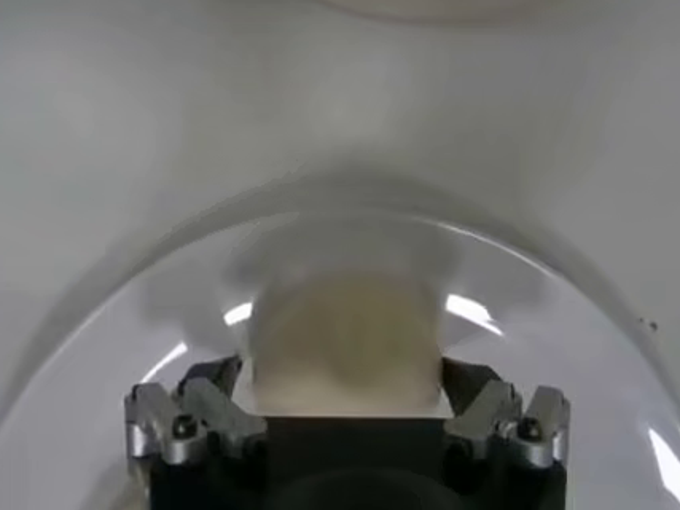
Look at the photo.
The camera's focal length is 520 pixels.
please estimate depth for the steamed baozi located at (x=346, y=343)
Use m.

0.232m

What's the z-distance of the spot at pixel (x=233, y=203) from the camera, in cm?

24.3cm

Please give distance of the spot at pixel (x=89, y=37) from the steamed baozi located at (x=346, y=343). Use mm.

189mm

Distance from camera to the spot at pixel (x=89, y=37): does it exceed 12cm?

yes

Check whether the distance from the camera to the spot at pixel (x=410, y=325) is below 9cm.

no

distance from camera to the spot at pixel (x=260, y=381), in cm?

24.1cm

